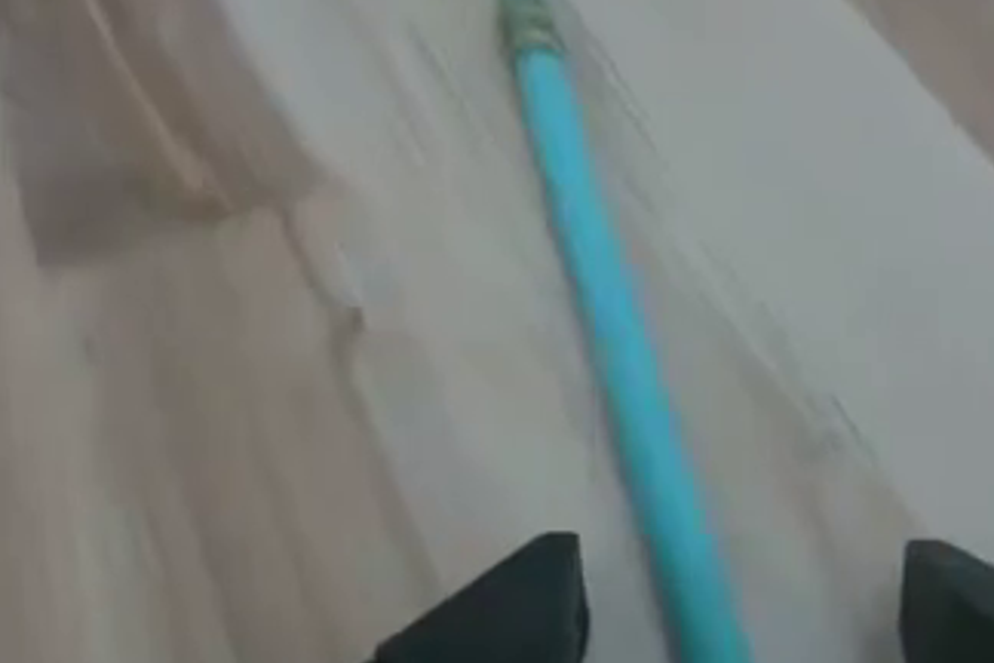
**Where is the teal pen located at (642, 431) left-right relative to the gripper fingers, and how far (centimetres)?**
1.1 cm to the left.

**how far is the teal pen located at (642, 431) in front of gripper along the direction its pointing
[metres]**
0.008 m.

